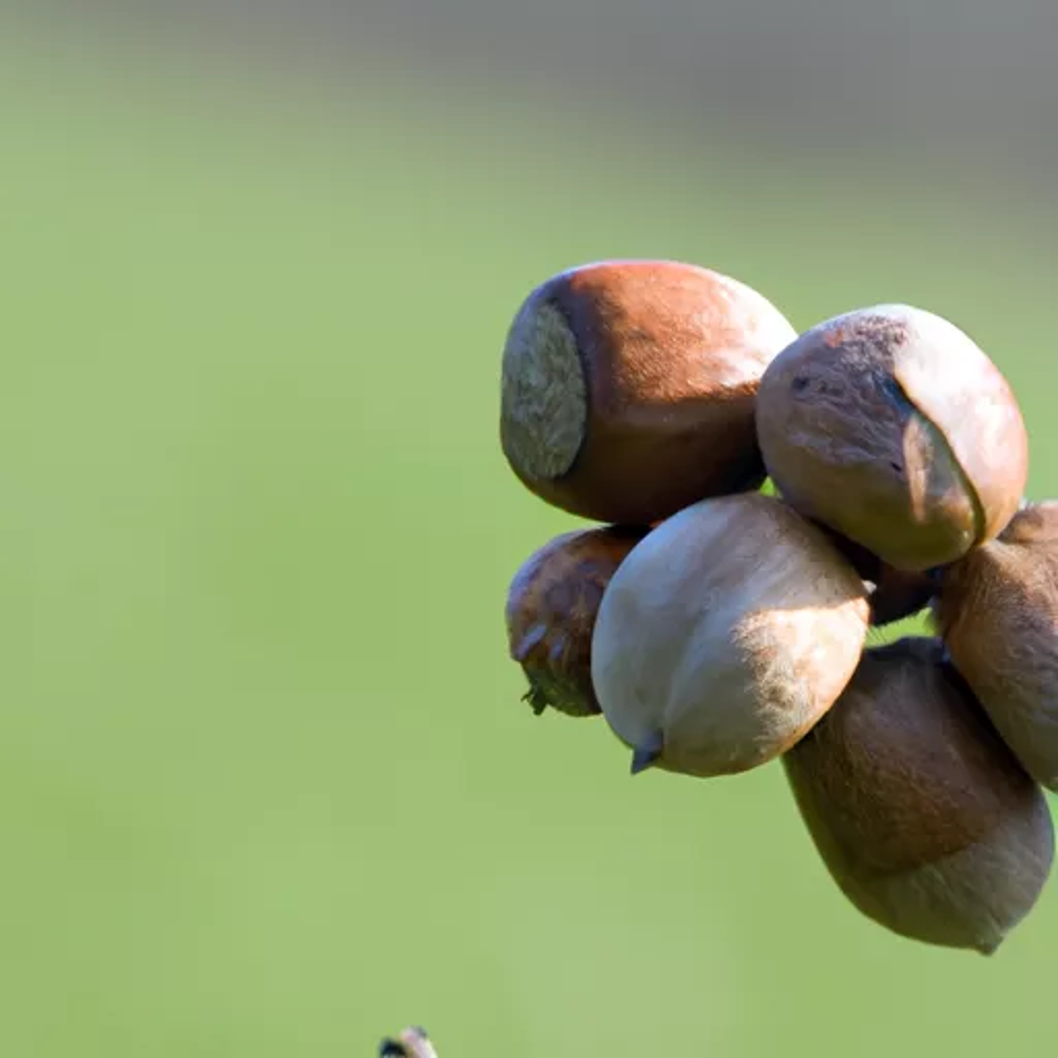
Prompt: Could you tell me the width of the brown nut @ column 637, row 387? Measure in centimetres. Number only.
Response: 1.7

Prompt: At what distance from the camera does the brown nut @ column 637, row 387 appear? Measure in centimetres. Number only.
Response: 18.4

